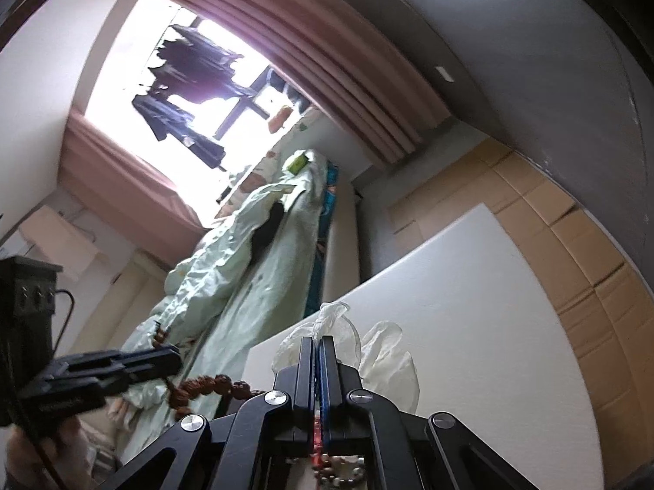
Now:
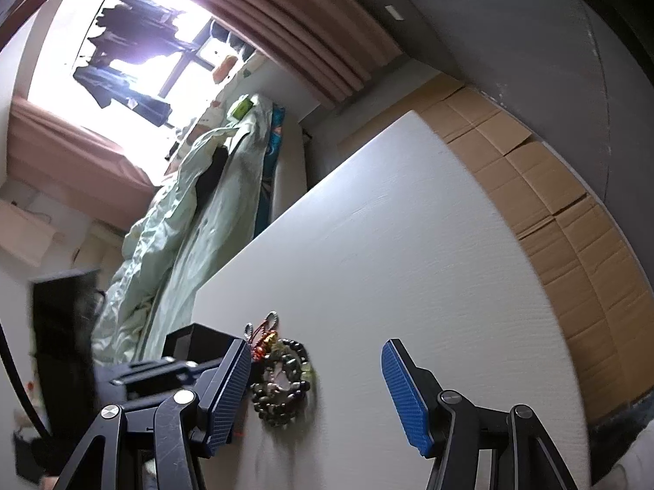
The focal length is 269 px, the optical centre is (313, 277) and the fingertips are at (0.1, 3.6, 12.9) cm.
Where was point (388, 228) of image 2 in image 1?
[459, 326]
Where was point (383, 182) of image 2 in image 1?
[453, 279]
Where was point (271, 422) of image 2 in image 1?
out of view
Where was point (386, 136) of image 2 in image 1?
[455, 229]
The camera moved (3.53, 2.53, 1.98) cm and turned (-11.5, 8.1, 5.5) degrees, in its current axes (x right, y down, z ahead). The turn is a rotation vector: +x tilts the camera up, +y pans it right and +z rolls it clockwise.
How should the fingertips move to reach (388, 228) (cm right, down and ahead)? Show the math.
Same point in image 1: (459, 326)
Lens distortion: too large to triangulate
Depth by eye ≈ 18.2 cm
Right of the camera ≈ 5.3 cm
Down from the camera ≈ -3.5 cm
Offset = (right, down, depth) - fingertips = (5.3, -3.5, 18.2) - (0.1, 3.6, 12.9) = (5.2, -7.1, 5.3) cm
If I closed now, would that point be between the fingertips? no
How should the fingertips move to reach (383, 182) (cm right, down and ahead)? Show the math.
Same point in image 1: (453, 279)
Lens distortion: too large to triangulate
Depth by eye ≈ 20.3 cm
Right of the camera ≈ 5.7 cm
Down from the camera ≈ -7.7 cm
Offset = (right, down, depth) - fingertips = (5.7, -7.7, 20.3) - (0.1, 3.6, 12.9) = (5.6, -11.3, 7.4) cm
If I closed now, would that point be between the fingertips? no
